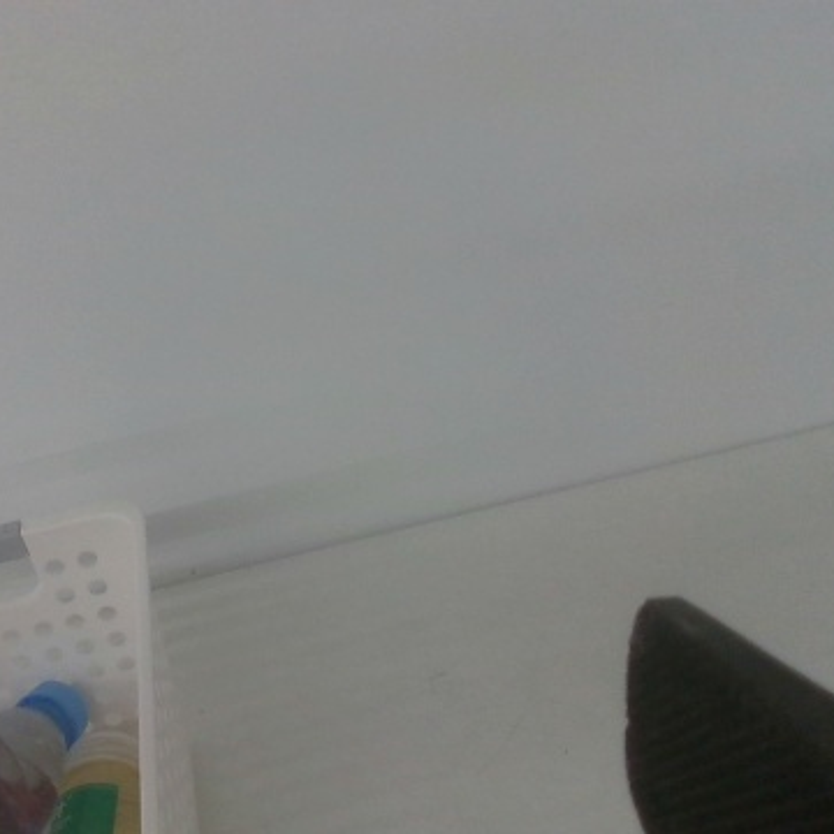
Question: How should I move — left/right, up/down — so the gripper aims at the blue cap @ (52, 705)? Roughly is fine. Write numbers in words.
Answer: Four inches left, nine inches down

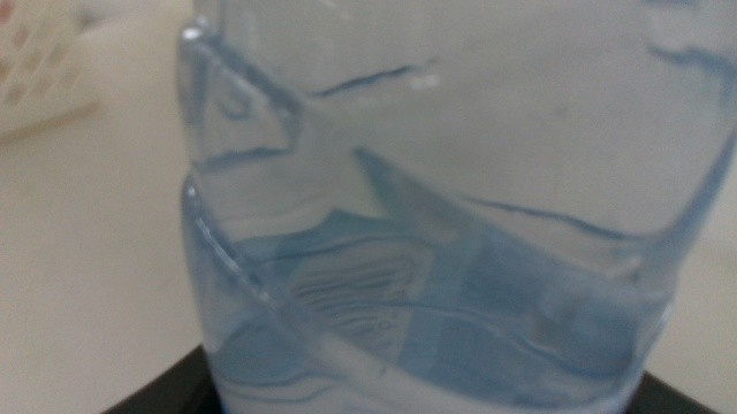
Question: How should I move — left/right, up/down — so the gripper aims at the dustbin @ (35, 58)? Roughly is fine. Write numbers in words.
Answer: Eight inches left, two inches up

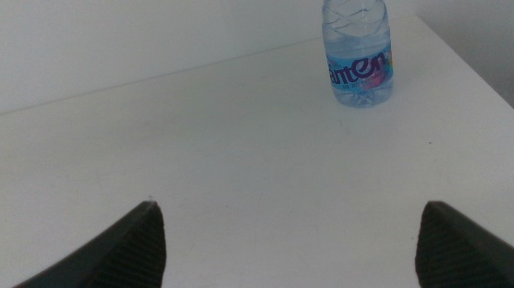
Question: How should I move — left/right, up/down — so the gripper aims at the bottle @ (359, 34)? Roughly is fine. Write numbers in words.
Answer: Three inches right, one inch up

